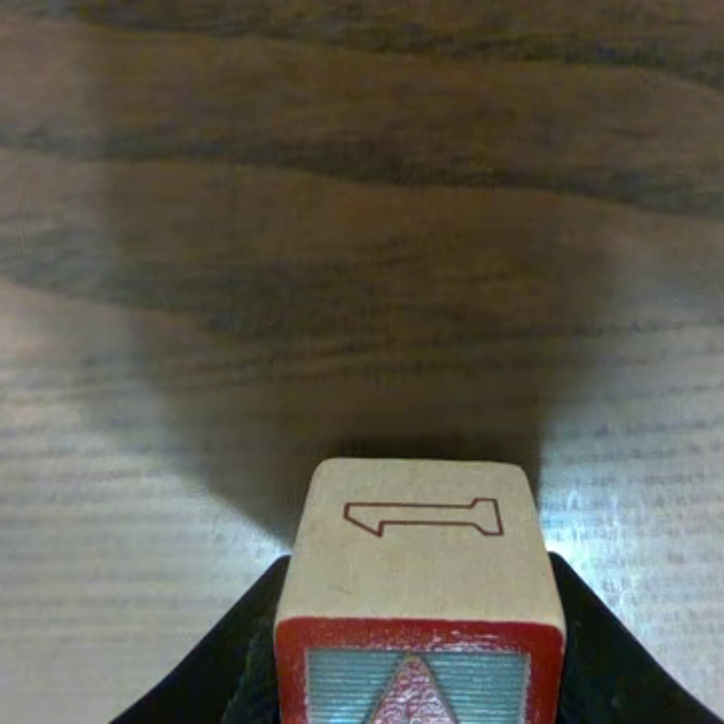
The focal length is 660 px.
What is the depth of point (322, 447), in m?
0.096
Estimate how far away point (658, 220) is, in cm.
8.3
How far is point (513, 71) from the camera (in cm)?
7.5
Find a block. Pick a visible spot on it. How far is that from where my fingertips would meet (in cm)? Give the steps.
Where the fingertips would meet: at (400, 593), depth: about 9.5 cm
Block: at (417, 636), depth: about 6.8 cm
Forward = object depth - fingertip depth = 6.8 - 9.5 = -2.7 cm
Right of the fingertips: about 0.2 cm
Down from the fingertips: about -0.5 cm
Distance = sqrt(forward^2 + right^2 + down^2) = sqrt((-2.7)^2 + 0.2^2 + (-0.5)^2) = 2.8 cm
